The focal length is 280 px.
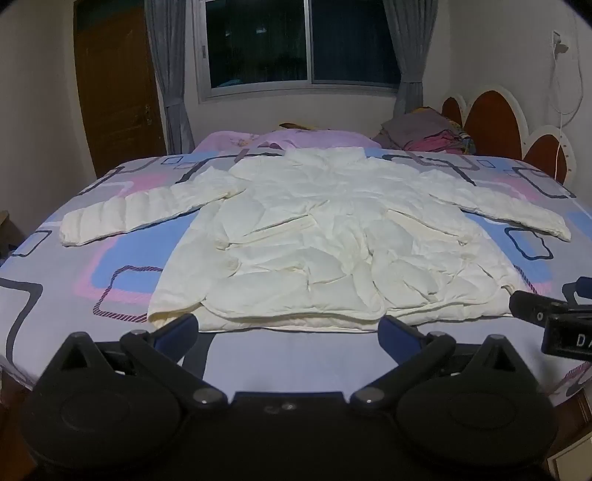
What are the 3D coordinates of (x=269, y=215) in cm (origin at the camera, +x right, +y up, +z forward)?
(-4.0, 5.9, 45.9)

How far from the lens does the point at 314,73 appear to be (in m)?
1.882

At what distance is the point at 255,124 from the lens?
2.068 meters

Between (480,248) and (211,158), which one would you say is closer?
(480,248)

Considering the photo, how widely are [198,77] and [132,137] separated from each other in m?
0.796

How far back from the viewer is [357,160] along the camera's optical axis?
0.681m

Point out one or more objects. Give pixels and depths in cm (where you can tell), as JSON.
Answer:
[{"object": "pink blanket", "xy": [259, 143]}, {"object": "wooden door", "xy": [115, 85], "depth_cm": 173.0}, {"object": "bed", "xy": [111, 281], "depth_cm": 36.6}, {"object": "cream-white puffer jacket", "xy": [315, 241], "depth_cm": 40.5}, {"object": "window", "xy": [296, 44]}, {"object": "headboard", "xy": [496, 122], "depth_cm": 124.3}]

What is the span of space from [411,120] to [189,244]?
1862 mm

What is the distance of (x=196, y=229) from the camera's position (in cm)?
44.2

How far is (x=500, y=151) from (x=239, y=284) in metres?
1.751

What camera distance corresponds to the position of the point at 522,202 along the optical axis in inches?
20.57

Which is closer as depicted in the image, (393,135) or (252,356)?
(252,356)

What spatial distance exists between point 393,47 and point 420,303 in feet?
7.422

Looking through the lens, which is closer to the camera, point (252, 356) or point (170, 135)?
point (252, 356)

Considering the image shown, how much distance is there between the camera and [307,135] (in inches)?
42.28

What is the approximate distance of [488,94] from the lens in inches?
48.72

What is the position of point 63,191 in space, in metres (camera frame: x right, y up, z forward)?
(-2.142, 0.554, 1.873)

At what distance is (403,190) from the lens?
537 millimetres
